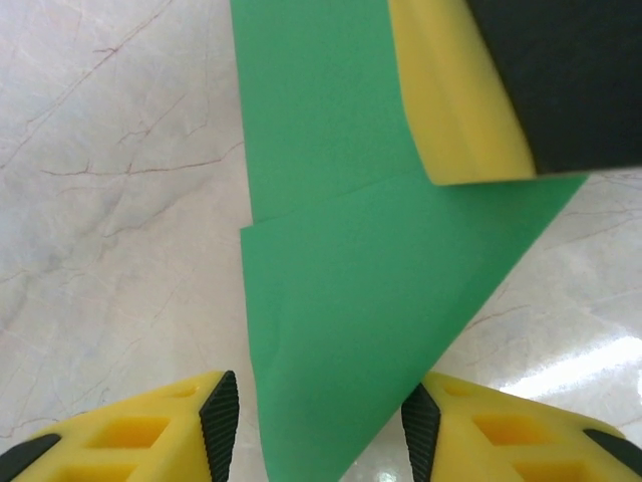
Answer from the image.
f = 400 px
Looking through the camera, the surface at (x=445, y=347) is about 10.1 cm away.
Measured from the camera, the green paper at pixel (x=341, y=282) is 10.0 cm away.
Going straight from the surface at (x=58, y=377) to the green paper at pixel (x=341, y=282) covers 9.8 cm.
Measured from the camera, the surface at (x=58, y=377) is 12.5 cm away.
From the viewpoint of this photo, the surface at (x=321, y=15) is 11.1 cm away.
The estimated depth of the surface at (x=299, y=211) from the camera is 10.9 cm.
